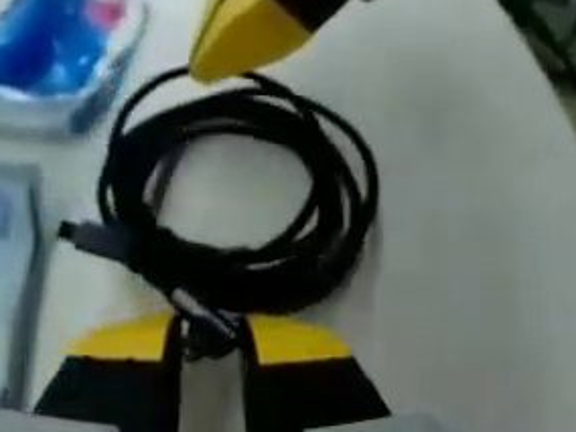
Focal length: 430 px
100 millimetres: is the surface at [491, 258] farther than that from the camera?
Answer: Yes.
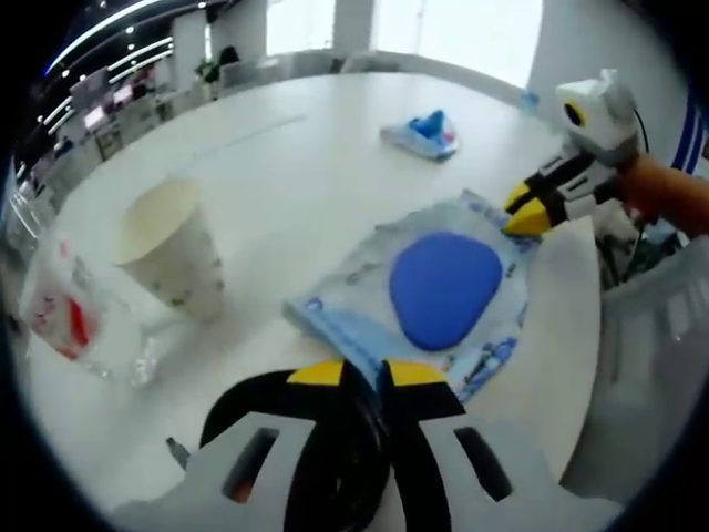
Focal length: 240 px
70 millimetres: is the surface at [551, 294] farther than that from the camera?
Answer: Yes.
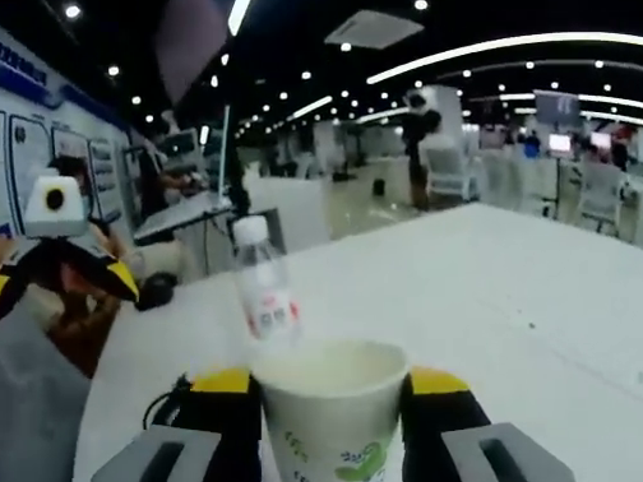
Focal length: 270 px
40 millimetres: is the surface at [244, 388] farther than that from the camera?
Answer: Yes.
